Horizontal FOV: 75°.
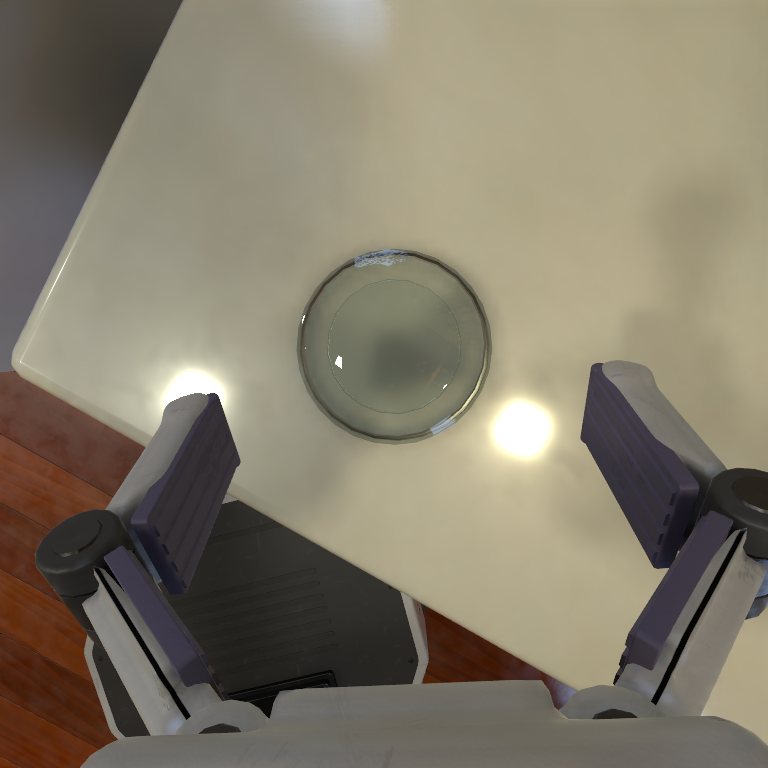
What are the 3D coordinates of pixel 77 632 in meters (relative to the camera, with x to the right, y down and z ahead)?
(-0.670, 0.543, 1.089)

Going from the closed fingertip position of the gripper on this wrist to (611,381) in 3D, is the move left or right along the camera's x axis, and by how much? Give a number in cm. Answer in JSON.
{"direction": "right", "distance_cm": 4.9}

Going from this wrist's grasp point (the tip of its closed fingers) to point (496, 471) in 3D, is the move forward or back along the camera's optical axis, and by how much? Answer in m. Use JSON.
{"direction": "forward", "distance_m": 0.101}

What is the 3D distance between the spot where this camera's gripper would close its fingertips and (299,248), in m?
0.123

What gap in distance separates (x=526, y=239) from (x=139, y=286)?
7.06 inches

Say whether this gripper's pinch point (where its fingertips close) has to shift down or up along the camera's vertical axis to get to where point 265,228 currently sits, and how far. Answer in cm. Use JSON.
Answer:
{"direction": "up", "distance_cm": 7.9}

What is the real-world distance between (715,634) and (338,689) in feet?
0.186

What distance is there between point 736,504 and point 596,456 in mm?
43

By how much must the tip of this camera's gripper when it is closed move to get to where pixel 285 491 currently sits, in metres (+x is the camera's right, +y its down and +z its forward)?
(-0.053, 0.044, 0.105)

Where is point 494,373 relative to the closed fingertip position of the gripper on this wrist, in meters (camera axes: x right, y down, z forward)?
(0.046, -0.013, 0.096)

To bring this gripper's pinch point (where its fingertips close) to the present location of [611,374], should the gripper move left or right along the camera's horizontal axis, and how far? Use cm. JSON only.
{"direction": "right", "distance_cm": 4.9}

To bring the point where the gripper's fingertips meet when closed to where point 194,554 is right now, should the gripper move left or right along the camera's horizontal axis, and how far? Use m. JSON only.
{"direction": "left", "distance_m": 0.048}

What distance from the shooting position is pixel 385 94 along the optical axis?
0.219m

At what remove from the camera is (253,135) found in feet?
0.731

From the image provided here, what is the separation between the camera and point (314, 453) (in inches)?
9.38

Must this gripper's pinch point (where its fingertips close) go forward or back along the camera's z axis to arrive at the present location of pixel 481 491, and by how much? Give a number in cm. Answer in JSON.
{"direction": "forward", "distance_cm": 10.2}

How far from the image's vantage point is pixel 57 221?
39.1 centimetres

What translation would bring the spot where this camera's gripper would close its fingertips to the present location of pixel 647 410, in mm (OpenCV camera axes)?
(51, -2, -29)

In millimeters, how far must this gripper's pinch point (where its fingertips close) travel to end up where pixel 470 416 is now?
104

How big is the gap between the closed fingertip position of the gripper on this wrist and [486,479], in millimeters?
116
